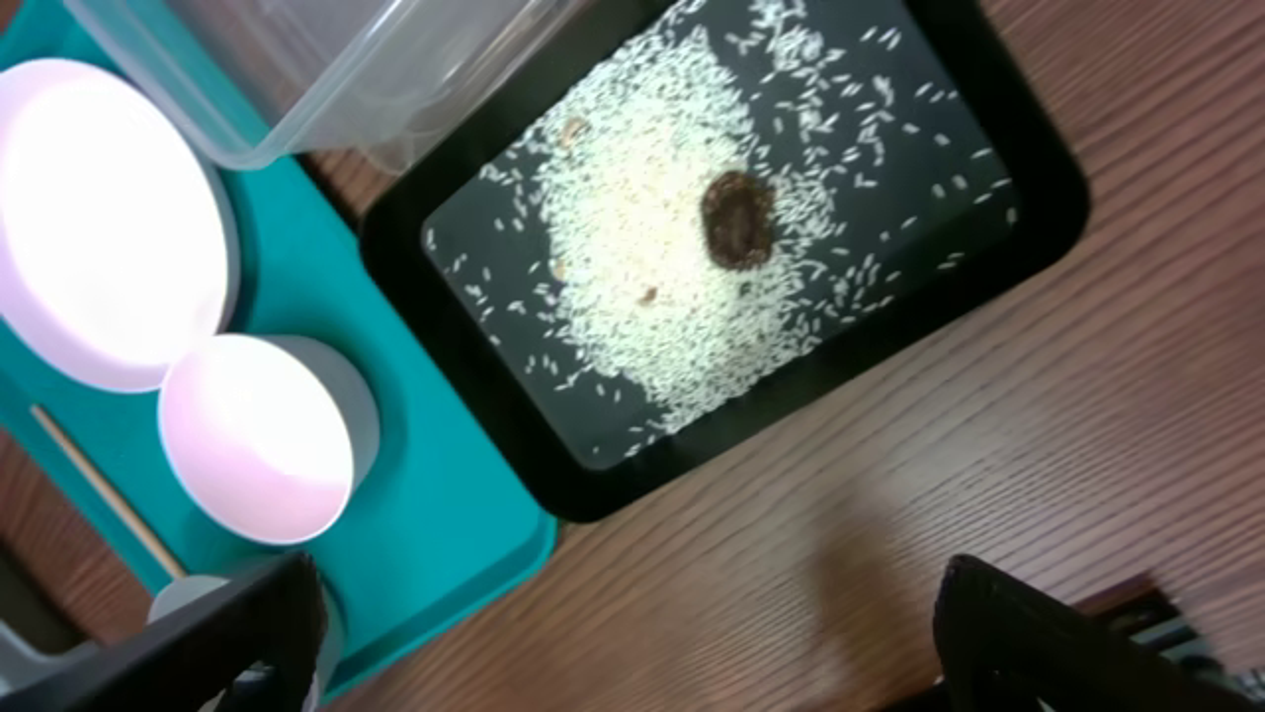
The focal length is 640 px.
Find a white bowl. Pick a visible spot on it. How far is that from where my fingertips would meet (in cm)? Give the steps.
Where the fingertips would meet: pixel (625, 589), depth ~ 9.5 cm
White bowl: pixel (115, 214), depth ~ 37.0 cm
Forward = object depth - fingertip depth = 37.0 - 9.5 = 27.5 cm
Right of the fingertips ~ -29.8 cm
Down from the fingertips ~ -11.6 cm
Total distance = sqrt(forward**2 + right**2 + down**2) = sqrt(27.5**2 + (-29.8)**2 + (-11.6)**2) = 42.2 cm
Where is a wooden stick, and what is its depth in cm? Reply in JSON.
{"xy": [143, 533], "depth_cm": 44.1}
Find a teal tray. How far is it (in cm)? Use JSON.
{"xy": [441, 536], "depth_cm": 39.0}
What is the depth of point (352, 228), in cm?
34.9
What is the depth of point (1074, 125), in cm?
26.5
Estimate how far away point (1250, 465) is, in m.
0.286
